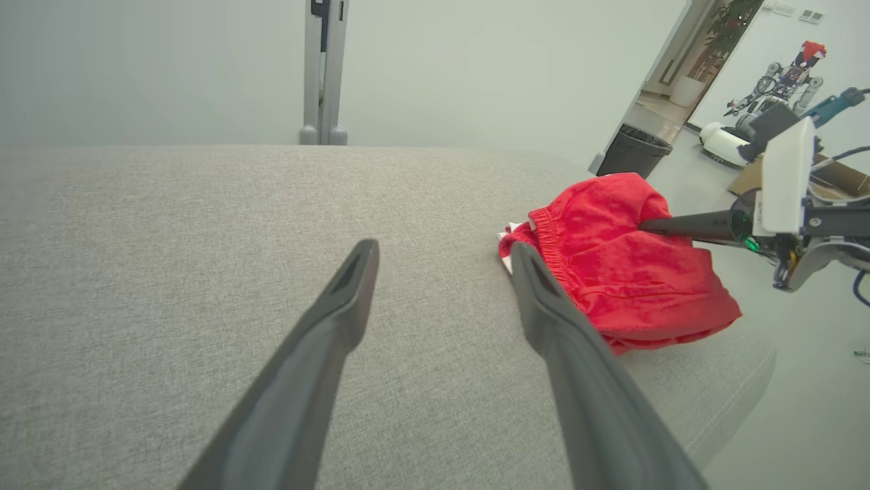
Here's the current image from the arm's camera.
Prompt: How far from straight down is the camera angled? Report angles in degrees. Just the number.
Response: 50

